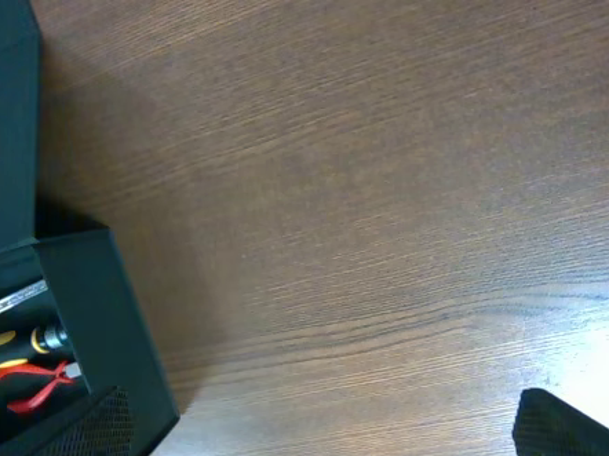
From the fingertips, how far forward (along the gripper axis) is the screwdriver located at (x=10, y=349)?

Around 24 cm to go.

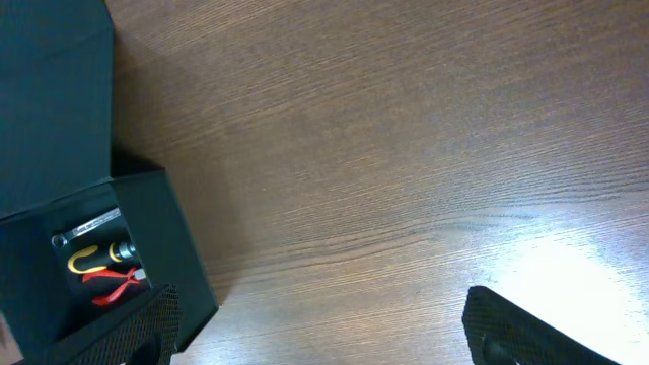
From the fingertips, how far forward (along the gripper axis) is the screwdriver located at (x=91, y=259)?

Around 24 cm to go.

